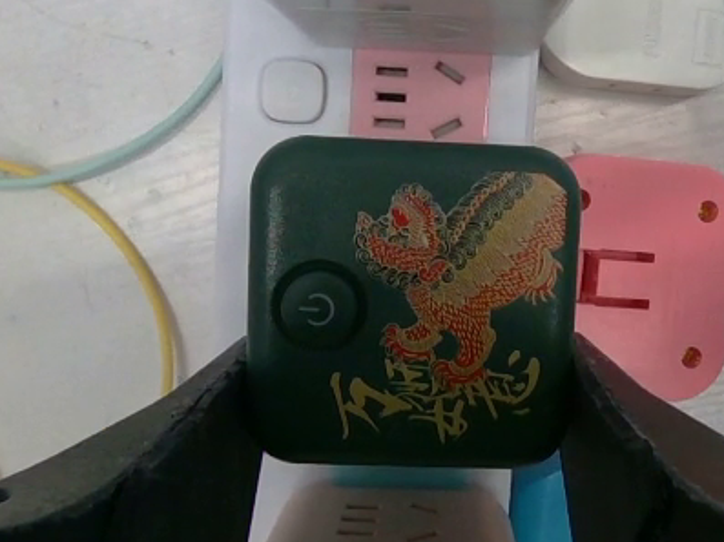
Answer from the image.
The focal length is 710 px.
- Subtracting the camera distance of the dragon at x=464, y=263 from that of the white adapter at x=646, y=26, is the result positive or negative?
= positive
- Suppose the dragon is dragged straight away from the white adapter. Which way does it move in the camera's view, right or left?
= left
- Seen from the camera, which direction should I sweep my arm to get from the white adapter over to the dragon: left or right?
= left
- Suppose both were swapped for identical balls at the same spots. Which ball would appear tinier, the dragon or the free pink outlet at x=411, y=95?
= the free pink outlet
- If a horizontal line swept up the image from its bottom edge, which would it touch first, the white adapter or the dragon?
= the dragon
